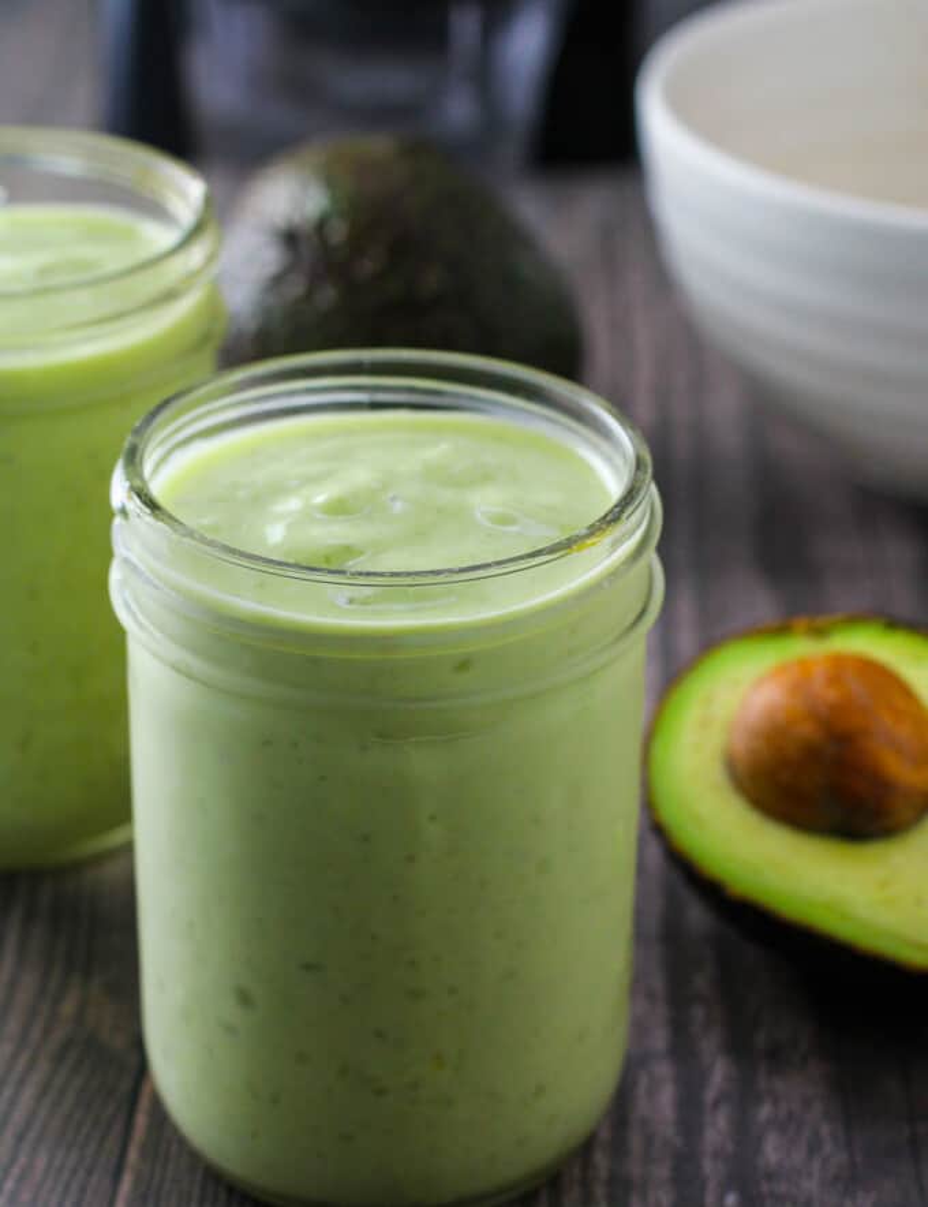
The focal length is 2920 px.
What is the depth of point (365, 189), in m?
0.601
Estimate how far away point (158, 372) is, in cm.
46.5
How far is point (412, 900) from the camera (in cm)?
39.2
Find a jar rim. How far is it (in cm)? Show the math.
Pixel: (390, 373)
Endpoints: (124, 447), (648, 455)
Size in the image = sqrt((648 - 124)**2 + (455 - 447)**2) = 524 px
Actual size ~ 7.5 cm
Depth = focal length * actual size / size in the image = 2920 * 7.5 / 524 = 41.8 cm
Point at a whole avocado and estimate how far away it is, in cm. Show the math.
Pixel: (389, 261)
Endpoints: (228, 228), (572, 299)
Size in the image = sqrt((572 - 228)**2 + (299 - 228)**2) = 351 px
Actual size ~ 7.2 cm
Depth = focal length * actual size / size in the image = 2920 * 7.2 / 351 = 59.9 cm
